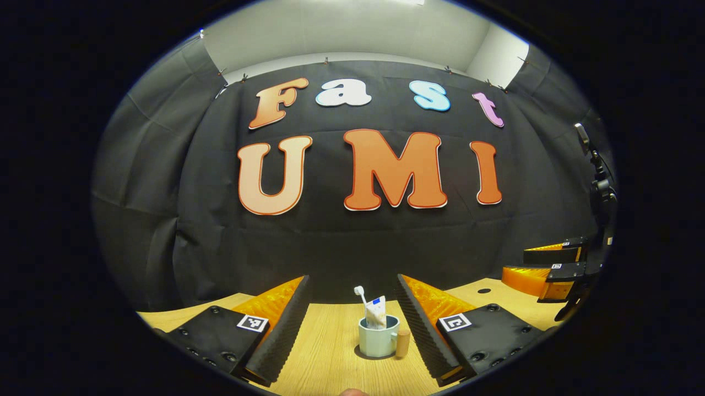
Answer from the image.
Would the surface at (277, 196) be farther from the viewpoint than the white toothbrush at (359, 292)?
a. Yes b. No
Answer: a. Yes
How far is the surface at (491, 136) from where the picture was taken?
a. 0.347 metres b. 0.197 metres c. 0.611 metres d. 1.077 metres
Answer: c. 0.611 metres
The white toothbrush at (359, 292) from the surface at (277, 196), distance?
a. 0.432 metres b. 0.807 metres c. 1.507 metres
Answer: a. 0.432 metres
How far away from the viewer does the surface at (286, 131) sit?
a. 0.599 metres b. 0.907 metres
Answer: a. 0.599 metres
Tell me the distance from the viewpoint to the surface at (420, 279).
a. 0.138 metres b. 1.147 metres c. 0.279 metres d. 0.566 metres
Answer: d. 0.566 metres
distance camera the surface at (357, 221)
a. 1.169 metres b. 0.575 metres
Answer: b. 0.575 metres
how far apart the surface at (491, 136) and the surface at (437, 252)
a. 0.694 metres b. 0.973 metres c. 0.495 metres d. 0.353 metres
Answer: a. 0.694 metres
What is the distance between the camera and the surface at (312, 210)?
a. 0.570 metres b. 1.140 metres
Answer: a. 0.570 metres
